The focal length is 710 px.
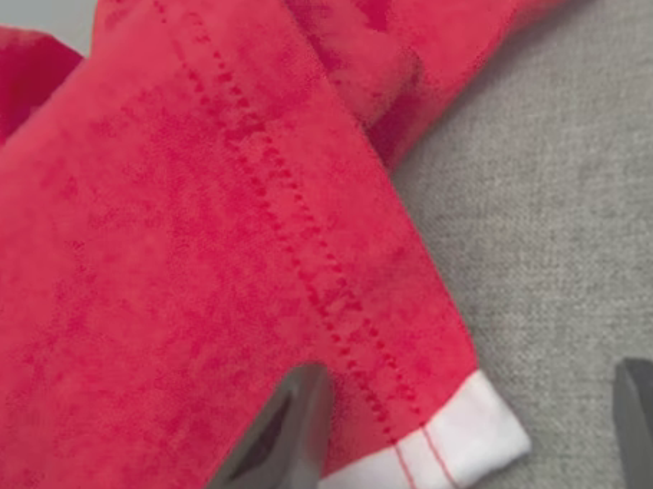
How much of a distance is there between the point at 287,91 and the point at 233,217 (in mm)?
23

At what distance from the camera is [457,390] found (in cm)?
10.5

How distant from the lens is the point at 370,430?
4.21 inches

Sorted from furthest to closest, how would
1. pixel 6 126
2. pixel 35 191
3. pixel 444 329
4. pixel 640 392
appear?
pixel 6 126, pixel 35 191, pixel 444 329, pixel 640 392

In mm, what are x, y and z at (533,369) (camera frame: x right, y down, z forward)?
(30, 18, 101)

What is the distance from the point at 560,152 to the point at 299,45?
0.157 ft

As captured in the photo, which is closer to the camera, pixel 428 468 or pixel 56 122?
pixel 428 468

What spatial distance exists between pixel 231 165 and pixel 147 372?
36mm

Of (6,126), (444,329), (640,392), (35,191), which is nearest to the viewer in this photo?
(640,392)

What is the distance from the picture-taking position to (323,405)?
101mm

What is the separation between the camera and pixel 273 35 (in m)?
0.127

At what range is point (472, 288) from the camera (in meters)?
0.116

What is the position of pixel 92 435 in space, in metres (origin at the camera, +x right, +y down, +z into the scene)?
(-0.037, 0.031, 0.121)

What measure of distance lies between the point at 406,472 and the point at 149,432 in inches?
1.68

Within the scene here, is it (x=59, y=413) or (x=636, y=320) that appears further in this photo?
(x=59, y=413)

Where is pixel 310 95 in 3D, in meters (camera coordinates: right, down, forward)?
(-0.002, -0.024, 0.123)

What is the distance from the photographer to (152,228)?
0.411ft

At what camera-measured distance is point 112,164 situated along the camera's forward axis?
5.06 inches

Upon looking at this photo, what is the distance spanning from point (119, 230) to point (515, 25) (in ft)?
0.267

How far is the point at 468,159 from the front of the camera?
13.5cm

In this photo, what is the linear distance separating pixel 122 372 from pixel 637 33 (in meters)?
0.107

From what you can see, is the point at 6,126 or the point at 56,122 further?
the point at 6,126

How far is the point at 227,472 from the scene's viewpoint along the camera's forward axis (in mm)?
87
